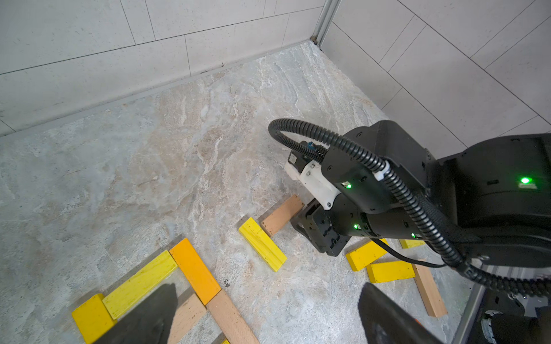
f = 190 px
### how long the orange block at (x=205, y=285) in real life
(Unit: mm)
87 mm

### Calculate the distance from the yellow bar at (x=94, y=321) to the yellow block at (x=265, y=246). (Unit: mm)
231 mm

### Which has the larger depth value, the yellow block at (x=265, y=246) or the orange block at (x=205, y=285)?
the yellow block

